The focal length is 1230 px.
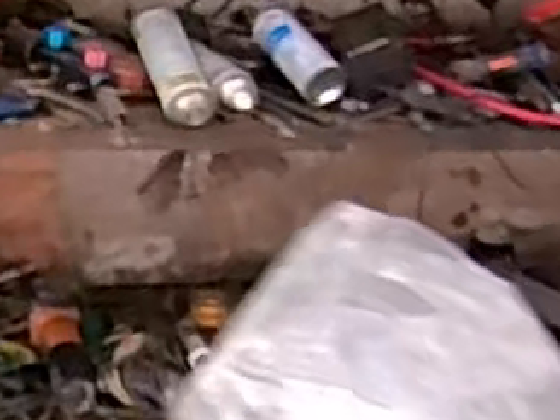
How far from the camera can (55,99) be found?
5.088ft

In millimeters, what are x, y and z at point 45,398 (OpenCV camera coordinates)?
(-315, 254, 1699)

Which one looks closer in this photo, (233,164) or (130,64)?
(130,64)

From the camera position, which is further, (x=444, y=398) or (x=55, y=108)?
(x=55, y=108)

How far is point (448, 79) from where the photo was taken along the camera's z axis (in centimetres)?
162.2

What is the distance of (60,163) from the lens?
1.965 metres

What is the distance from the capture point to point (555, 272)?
2174mm

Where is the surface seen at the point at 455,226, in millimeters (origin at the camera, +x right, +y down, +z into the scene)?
(320, 30, 2238)

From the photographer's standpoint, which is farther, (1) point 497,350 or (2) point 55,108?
(2) point 55,108

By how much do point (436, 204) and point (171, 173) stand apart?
1.641 feet

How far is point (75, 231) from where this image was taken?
207.2 cm

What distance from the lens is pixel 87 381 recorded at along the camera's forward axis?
1.691 m

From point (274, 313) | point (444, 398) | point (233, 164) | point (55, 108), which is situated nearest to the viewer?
point (444, 398)

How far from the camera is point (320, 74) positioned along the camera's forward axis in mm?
1584

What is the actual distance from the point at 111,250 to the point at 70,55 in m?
0.569

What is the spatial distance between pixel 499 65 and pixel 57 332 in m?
0.714

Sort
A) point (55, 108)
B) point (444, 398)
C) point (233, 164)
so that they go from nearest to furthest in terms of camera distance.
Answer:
point (444, 398), point (55, 108), point (233, 164)

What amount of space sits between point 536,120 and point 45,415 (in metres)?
0.764

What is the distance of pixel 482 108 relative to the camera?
1.617m

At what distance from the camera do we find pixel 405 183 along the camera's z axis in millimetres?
2137

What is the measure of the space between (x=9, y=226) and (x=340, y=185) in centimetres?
55.5

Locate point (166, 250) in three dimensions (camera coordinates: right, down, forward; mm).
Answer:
(-192, 68, 2122)

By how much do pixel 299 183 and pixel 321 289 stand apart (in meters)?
1.497
